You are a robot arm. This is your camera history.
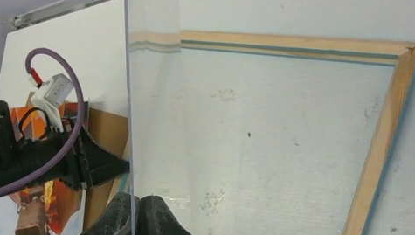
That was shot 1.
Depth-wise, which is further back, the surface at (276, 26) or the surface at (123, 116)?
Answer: The surface at (123, 116)
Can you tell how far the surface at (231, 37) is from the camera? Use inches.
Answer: Around 21.7 inches
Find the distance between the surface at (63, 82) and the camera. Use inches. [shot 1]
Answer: Around 18.8 inches
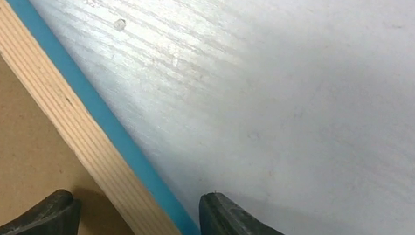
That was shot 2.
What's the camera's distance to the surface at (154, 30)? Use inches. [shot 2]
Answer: Around 5.7 inches
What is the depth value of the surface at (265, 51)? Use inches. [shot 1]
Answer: Around 20.6 inches
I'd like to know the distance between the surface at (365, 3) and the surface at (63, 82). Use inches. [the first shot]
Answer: Around 14.7 inches
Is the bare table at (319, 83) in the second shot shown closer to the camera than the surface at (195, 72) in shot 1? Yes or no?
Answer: Yes
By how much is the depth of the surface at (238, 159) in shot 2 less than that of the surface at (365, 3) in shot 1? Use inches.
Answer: 13.1 inches
